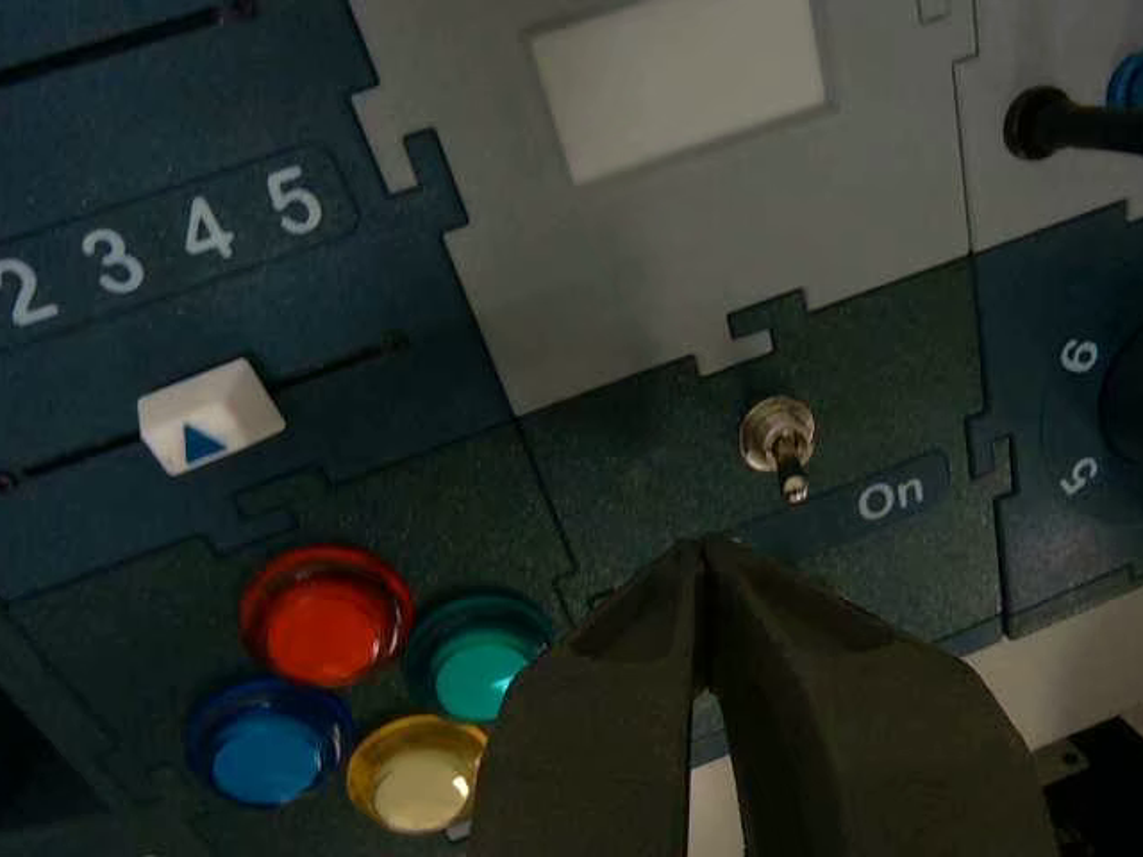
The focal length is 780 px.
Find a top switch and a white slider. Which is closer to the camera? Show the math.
Top switch: at (777, 438), depth ≈ 16.0 cm
White slider: at (209, 415), depth ≈ 12.1 cm
Depths: 12.1 < 16.0
Answer: white slider
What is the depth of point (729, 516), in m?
0.17
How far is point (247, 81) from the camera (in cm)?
11.8
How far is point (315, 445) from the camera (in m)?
0.14
